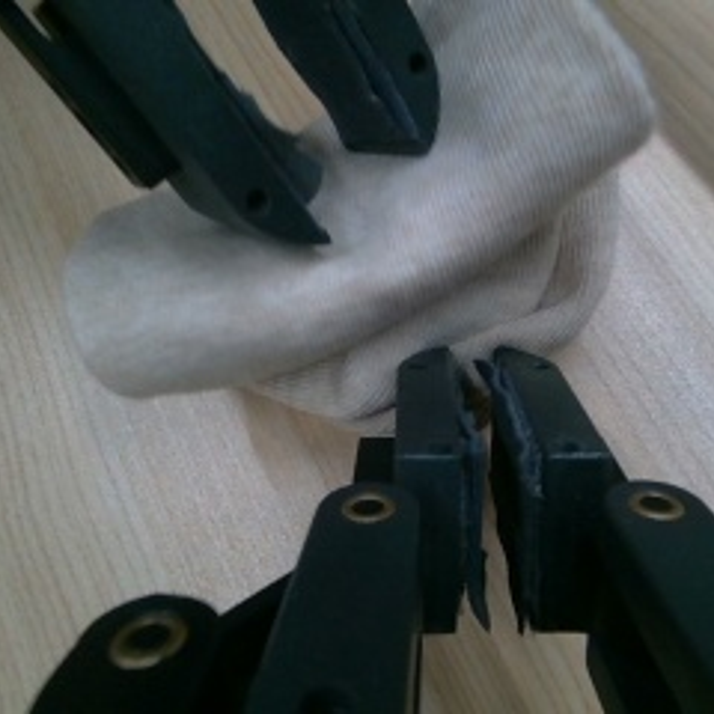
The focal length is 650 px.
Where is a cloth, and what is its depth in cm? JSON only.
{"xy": [474, 230], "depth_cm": 8.9}
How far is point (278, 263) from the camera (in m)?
0.093
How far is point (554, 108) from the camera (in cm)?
8.1
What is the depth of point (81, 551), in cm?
11.5
